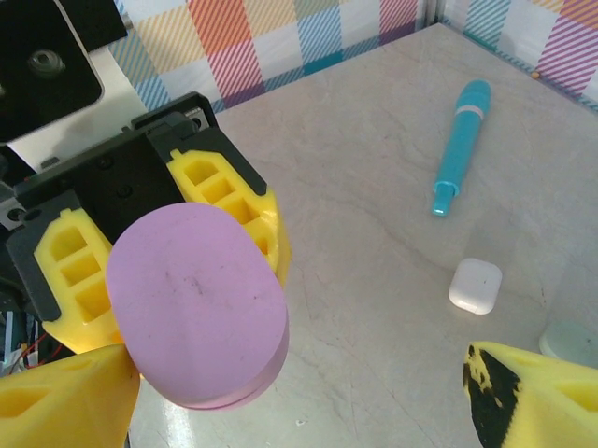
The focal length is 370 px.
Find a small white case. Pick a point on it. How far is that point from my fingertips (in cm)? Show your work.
Where the fingertips would meet: pixel (300, 363), depth ≈ 9.3 cm
Small white case: pixel (475, 285), depth ≈ 37.7 cm
Forward = object depth − fingertip depth = 37.7 − 9.3 = 28.4 cm
Right of the fingertips ≈ 18.5 cm
Down from the fingertips ≈ 2.7 cm
Straight-line distance = √(forward² + right² + down²) = √(28.4² + 18.5² + 2.7²) = 34.0 cm
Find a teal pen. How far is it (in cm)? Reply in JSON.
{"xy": [458, 140], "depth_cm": 48.4}
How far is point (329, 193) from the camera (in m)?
0.506
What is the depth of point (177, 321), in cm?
9.0
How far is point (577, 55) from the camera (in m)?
0.531
